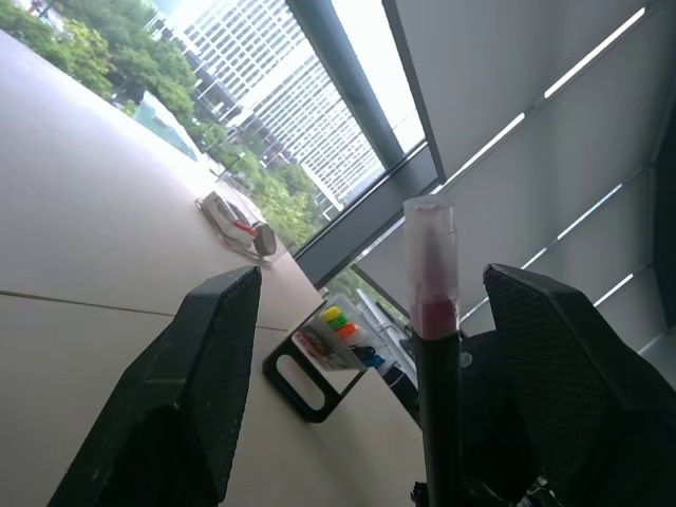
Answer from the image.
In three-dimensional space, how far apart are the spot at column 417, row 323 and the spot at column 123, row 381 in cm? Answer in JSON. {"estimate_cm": 5.9}
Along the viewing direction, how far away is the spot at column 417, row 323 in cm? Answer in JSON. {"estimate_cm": 9.3}
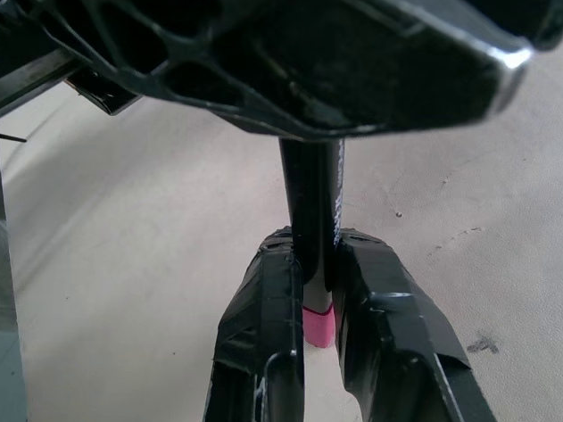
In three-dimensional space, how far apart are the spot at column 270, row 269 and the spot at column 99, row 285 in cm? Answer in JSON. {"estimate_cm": 14.8}
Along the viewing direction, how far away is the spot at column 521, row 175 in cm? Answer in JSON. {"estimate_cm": 12.6}
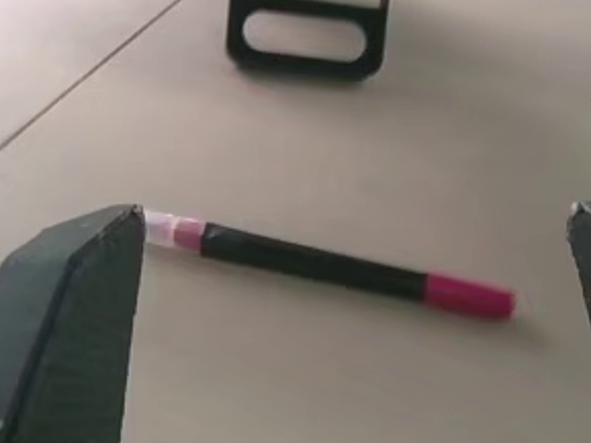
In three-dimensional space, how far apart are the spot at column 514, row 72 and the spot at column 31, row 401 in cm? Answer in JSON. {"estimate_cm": 40.3}
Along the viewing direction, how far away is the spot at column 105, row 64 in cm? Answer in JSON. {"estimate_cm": 37.9}
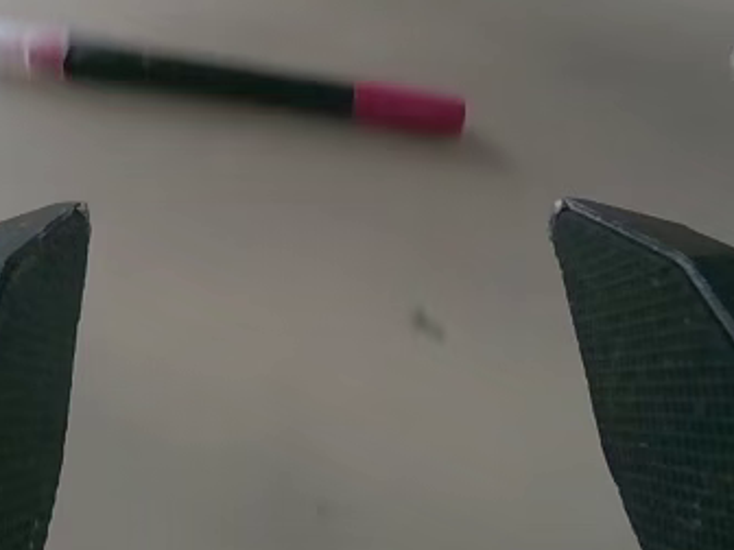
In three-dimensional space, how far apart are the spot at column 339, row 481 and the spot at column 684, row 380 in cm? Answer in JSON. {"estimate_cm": 9.7}
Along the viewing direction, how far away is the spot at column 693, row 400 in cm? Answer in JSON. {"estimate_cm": 7.8}
